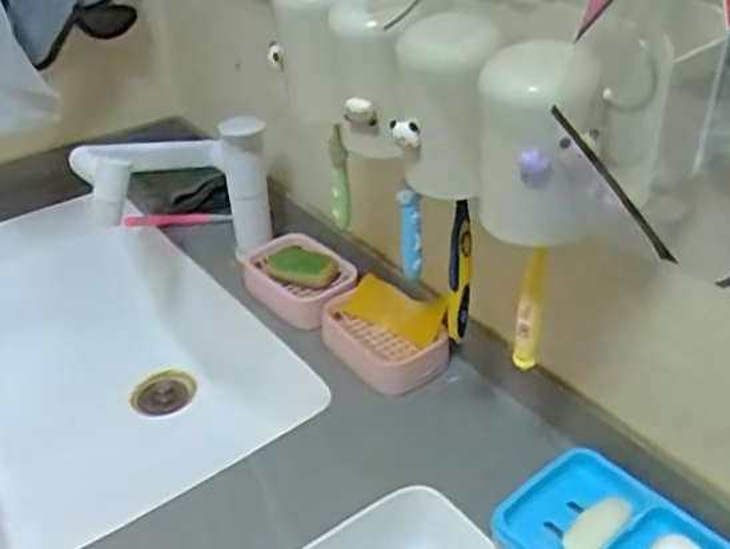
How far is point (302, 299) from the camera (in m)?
0.836
